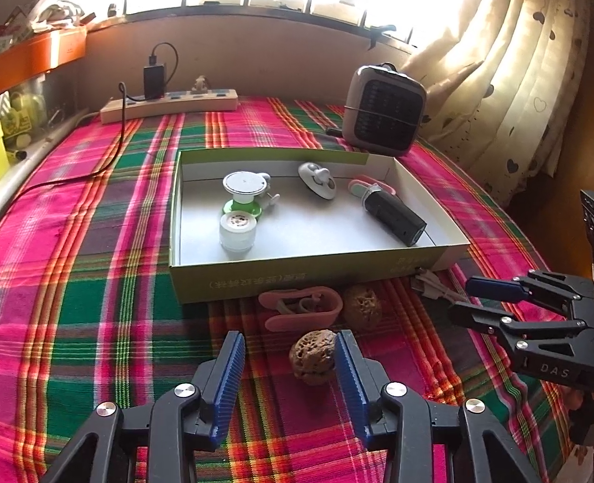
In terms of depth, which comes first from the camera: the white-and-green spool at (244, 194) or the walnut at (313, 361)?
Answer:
The walnut
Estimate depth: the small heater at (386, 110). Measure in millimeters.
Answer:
Roughly 348 mm
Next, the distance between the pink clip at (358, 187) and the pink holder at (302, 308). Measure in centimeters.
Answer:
Roughly 16.3 cm
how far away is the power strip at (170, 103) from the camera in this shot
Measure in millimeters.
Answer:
Roughly 390 mm
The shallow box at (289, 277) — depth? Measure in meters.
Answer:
Roughly 0.165 m
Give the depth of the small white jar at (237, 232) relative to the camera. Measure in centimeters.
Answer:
Roughly 18.4 cm
